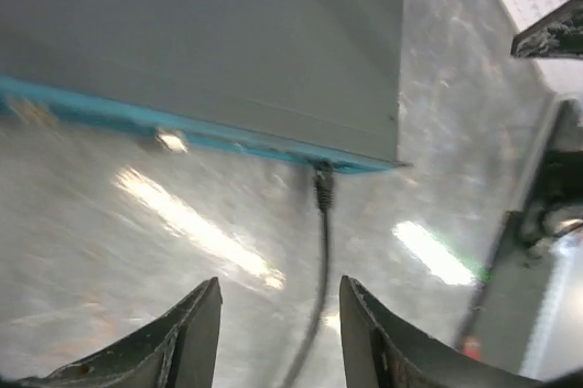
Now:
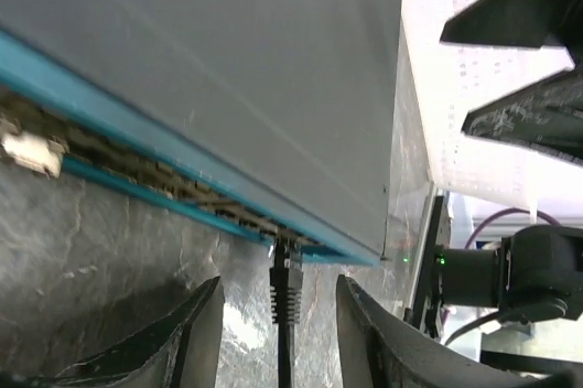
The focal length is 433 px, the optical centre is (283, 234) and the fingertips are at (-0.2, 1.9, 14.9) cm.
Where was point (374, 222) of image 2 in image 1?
[379, 143]
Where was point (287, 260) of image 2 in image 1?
[319, 171]
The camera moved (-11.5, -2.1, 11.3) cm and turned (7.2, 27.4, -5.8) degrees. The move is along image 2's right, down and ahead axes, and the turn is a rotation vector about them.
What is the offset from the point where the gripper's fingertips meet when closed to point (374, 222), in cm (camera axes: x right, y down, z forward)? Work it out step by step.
Match in image 1: (379, 143)
Lens distortion: small
With the camera's turn undone = (379, 143) rotated by (-7.2, -27.4, 5.8) degrees = (174, 199)
Parallax in x = 174 - 374 = -200 px
Pixels from centre = 174 - 283 = -109 px
Depth = (focal length × move right - pixels from centre × move ahead) / parallax = (433 × (-11.5) - (-109) × 11.3) / (-200) = (-4979.5 - (-1231.7)) / (-200) = -3747.8 / (-200) = 18.7 cm
Right of the camera = (x - centre x) × depth / focal length = (374 - 283) × 18.7 / 433 = 3.9 cm
Down from the camera = (y - centre y) × depth / focal length = (222 - 234) × 18.7 / 433 = -0.5 cm
From the fingertips = (right, down, depth) - fingertips = (3.9, -0.5, 18.7) - (-0.2, 1.9, 14.9) = (4.1, -2.4, 3.8) cm
Between the fingers? no
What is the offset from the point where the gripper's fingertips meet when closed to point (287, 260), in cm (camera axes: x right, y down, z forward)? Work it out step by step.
Match in image 1: (319, 171)
Lens distortion: small
With the camera's turn undone = (319, 171) rotated by (-7.2, -27.4, 5.8) degrees = (107, 217)
Parallax in x = 107 - 287 = -180 px
Pixels from centre = 107 - 283 = -176 px
Depth = (focal length × move right - pixels from centre × move ahead) / parallax = (433 × (-11.5) - (-176) × 11.3) / (-180) = (-4979.5 - (-1988.8)) / (-180) = -2990.7 / (-180) = 16.6 cm
Right of the camera = (x - centre x) × depth / focal length = (287 - 283) × 16.6 / 433 = 0.2 cm
Down from the camera = (y - centre y) × depth / focal length = (260 - 234) × 16.6 / 433 = 1.0 cm
From the fingertips = (right, down, depth) - fingertips = (0.2, 1.0, 16.6) - (-0.2, 1.9, 14.9) = (0.4, -0.9, 1.7) cm
Between the fingers? no
